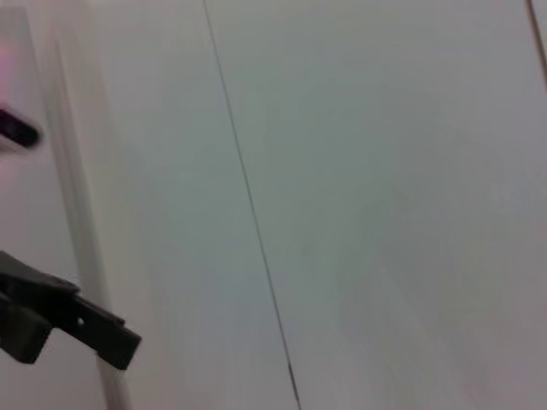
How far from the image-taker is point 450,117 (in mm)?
416

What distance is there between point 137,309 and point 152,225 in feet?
0.782

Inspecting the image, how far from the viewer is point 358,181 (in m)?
0.506

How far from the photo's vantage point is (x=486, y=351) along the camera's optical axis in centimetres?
42.6

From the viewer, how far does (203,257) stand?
781 millimetres

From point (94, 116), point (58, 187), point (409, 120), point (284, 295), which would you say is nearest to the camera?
point (409, 120)

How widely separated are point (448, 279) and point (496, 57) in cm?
18.3

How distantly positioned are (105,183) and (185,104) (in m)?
0.424

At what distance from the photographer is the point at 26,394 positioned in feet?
4.070

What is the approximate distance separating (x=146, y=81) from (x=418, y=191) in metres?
0.540

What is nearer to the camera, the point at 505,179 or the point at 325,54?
the point at 505,179

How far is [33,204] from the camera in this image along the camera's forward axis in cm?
125.0

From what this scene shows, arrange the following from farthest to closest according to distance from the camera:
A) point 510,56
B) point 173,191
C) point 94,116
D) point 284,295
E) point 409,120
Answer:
point 94,116 > point 173,191 > point 284,295 > point 409,120 > point 510,56

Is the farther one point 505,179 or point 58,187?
point 58,187

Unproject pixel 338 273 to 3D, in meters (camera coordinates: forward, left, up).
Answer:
(0.551, -0.063, -0.071)

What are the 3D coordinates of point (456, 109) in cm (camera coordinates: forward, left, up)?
(41.1, -14.0, 7.7)

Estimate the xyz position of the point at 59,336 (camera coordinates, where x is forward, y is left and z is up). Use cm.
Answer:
(126.4, 53.1, -31.5)

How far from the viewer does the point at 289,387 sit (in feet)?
2.157

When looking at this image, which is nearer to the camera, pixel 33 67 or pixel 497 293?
pixel 497 293

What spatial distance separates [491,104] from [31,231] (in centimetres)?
114.8

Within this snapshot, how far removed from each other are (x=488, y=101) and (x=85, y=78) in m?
0.905

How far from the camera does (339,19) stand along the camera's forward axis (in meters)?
0.492

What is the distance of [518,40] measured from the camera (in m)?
0.366
